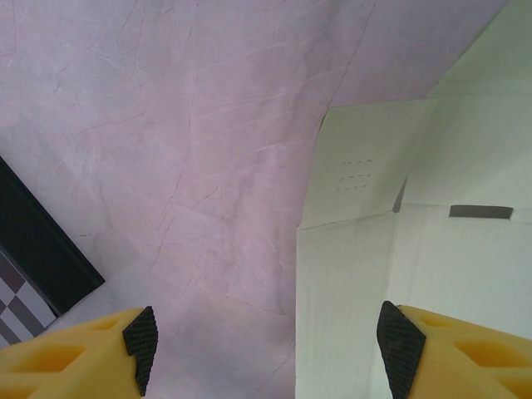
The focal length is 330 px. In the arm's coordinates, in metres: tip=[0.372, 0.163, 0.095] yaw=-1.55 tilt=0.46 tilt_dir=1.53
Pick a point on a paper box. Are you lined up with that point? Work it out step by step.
Paper box: at (391, 274)
Spot straight below the gripper: (341, 207)
Error right in the image ≈ 0.029 m
Error up in the image ≈ -0.022 m
Image right, in the arm's axes = (cos(yaw), sin(yaw)) = (cos(-1.55), sin(-1.55)) = (0.021, -1.000)
Image up, in the arm's axes = (-sin(yaw), cos(yaw)) = (1.000, 0.021)
Move = error right · image right + error up · image up = 0.029 · (0.021, -1.000) + (-0.022) · (1.000, 0.021) = (-0.021, -0.029) m
Target = tip + move = (0.372, 0.163) + (-0.021, -0.029) = (0.351, 0.134) m
Length of the move = √((-0.021)² + (-0.029)²) = 0.036 m
Lined up (within 0.02 m)? 0.036 ≥ 0.02, so no
